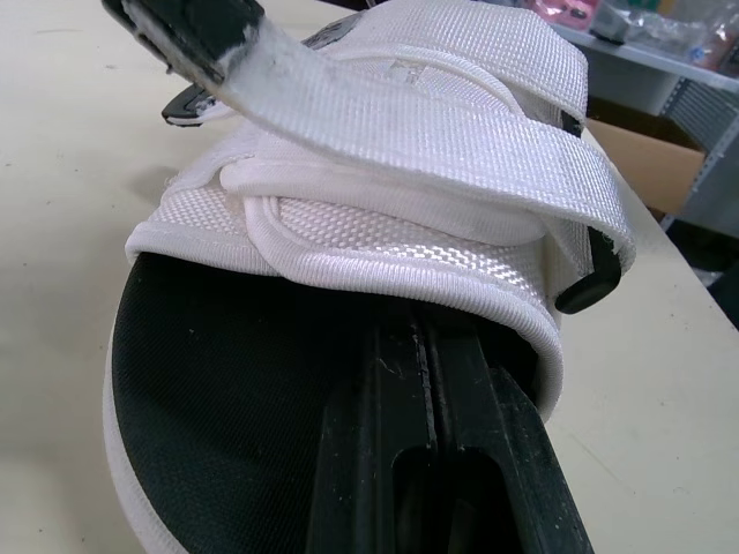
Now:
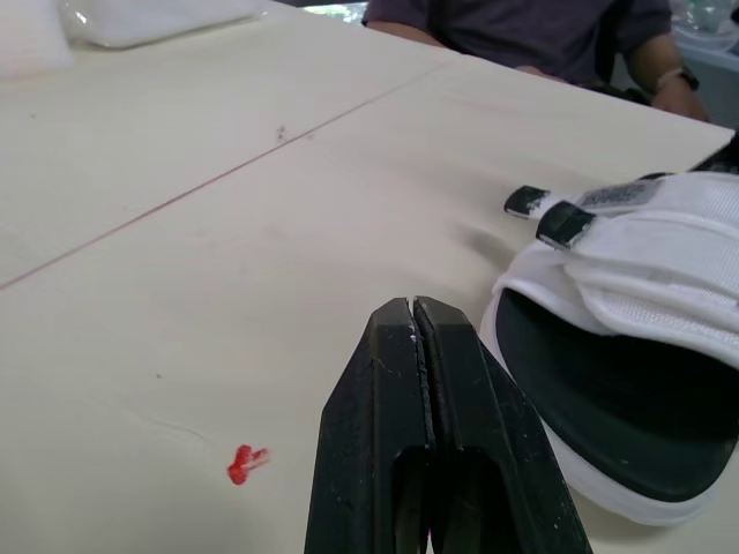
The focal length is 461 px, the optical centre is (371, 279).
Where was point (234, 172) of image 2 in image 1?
out of view
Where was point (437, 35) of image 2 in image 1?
out of view
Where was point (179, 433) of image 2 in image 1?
out of view
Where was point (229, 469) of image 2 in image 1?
out of view
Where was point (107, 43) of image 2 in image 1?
out of view
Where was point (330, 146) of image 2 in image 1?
out of view
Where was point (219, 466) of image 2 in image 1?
out of view
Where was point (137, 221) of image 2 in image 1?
out of view
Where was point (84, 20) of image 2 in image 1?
out of view
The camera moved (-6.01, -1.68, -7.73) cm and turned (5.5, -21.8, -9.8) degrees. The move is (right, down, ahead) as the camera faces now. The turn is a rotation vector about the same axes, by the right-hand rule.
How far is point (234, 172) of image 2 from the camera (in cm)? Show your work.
Same point in image 1: out of view, so can't triangulate
Depth by eye ≈ 30.0 cm
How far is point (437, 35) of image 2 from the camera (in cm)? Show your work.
Same point in image 1: out of view, so can't triangulate
Depth by eye ≈ 87.5 cm
